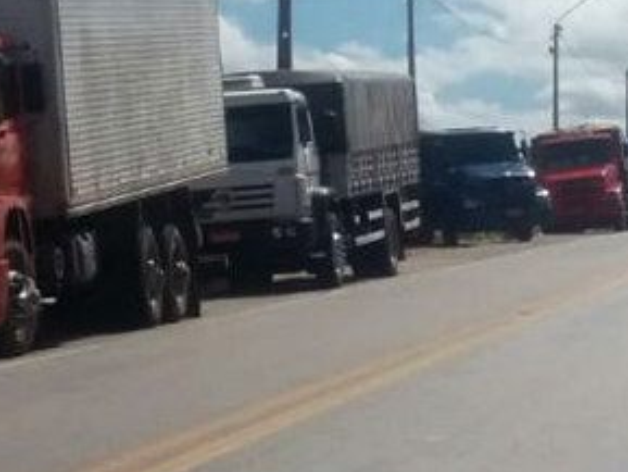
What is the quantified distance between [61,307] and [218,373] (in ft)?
25.7

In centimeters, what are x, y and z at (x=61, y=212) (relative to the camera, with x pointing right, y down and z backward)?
(-255, -24, -2263)

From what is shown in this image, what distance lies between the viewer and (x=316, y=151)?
33.2 meters

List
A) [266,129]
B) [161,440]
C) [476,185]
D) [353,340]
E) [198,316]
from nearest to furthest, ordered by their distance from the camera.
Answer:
[161,440], [353,340], [198,316], [266,129], [476,185]

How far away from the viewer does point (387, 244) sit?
1460 inches

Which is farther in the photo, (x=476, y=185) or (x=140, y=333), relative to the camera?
(x=476, y=185)

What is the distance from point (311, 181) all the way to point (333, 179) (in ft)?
5.99

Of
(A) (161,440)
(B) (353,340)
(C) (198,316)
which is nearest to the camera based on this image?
(A) (161,440)

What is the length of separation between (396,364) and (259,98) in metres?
13.4

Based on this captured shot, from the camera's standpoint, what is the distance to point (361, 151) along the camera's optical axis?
35.7 metres

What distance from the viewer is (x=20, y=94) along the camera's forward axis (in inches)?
873

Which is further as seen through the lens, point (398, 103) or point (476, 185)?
point (476, 185)

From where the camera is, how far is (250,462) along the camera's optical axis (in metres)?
13.1

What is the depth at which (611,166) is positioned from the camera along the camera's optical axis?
61569mm

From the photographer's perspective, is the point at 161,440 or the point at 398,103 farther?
the point at 398,103

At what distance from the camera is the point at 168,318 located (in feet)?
85.7

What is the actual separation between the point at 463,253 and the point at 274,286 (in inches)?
496

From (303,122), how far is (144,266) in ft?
25.4

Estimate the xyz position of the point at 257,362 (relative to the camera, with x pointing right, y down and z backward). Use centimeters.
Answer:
(-50, 112, -1975)

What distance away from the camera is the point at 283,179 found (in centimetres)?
3166

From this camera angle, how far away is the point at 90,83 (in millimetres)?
23374

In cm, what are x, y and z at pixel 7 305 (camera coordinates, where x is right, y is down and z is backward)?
(-288, 65, -2114)

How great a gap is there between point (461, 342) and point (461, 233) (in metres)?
32.2
